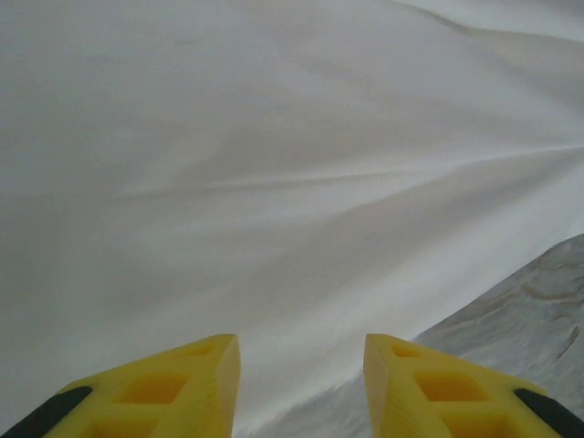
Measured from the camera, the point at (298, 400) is 15.4 cm away.
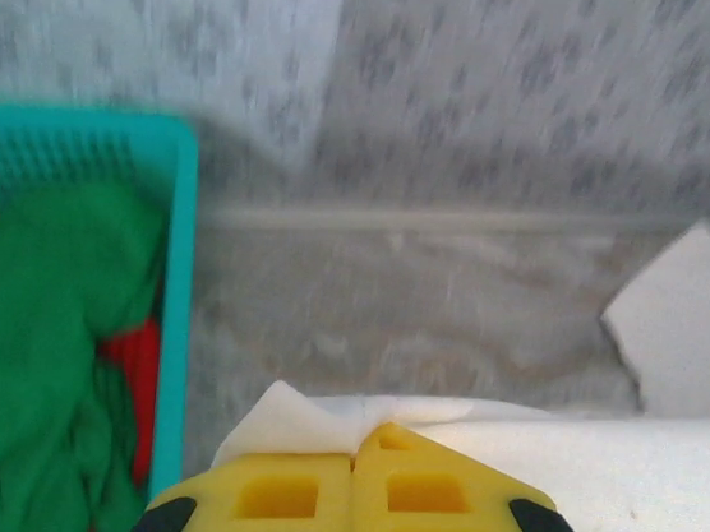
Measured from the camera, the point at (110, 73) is 31.3 cm away.
